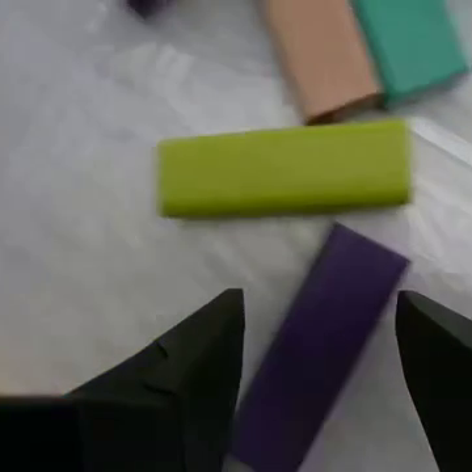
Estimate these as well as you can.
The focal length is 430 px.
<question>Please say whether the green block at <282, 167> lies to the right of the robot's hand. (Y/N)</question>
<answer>N</answer>
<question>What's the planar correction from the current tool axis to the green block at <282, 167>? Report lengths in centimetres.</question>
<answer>1.0 centimetres left and 3.1 centimetres up</answer>
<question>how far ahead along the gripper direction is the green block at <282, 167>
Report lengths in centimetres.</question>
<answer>3.0 centimetres</answer>
